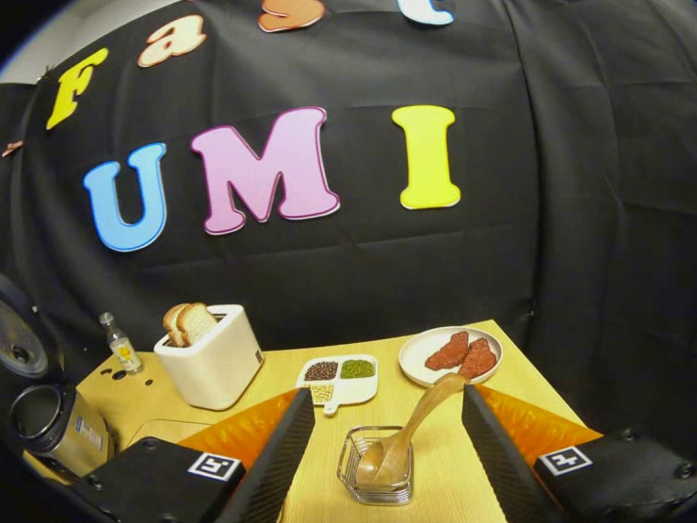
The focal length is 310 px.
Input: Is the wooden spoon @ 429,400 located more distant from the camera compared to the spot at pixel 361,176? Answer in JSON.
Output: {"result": false}
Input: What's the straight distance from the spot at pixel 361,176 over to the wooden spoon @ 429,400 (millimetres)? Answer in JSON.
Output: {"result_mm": 607}
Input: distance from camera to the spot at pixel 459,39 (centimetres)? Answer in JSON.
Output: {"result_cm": 63.9}
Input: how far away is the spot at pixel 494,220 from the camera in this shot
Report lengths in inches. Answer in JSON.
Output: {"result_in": 30.8}
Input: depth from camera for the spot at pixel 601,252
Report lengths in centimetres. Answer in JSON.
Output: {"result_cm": 60.9}
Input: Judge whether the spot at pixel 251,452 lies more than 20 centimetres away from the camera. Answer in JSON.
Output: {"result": false}
